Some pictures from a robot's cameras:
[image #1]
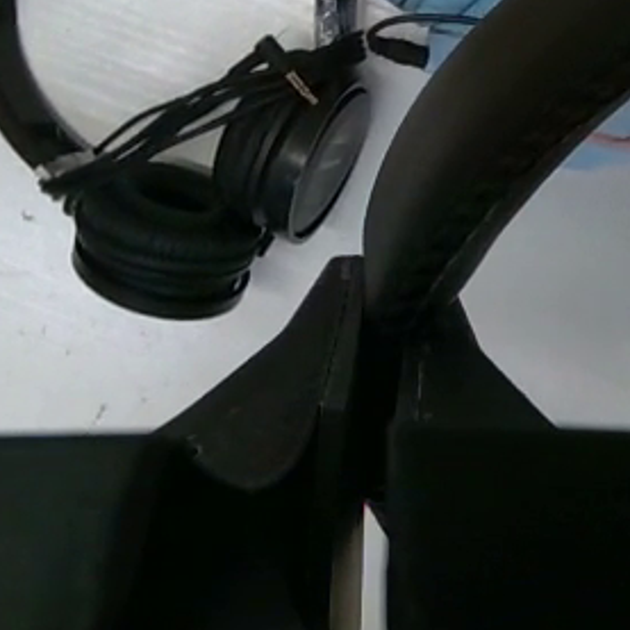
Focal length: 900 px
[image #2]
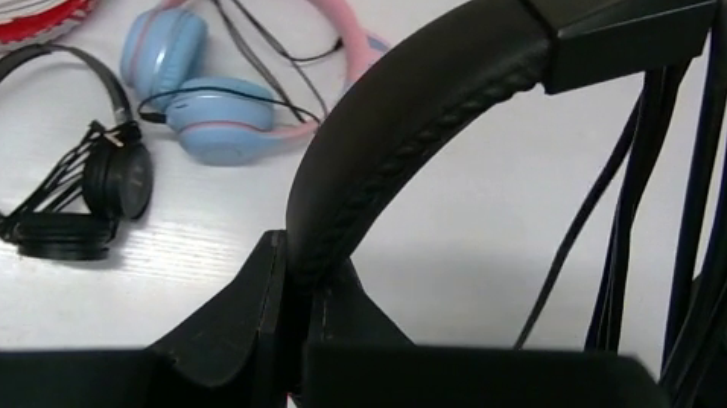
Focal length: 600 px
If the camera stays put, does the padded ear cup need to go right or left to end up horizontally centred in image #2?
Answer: right
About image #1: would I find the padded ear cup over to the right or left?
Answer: left
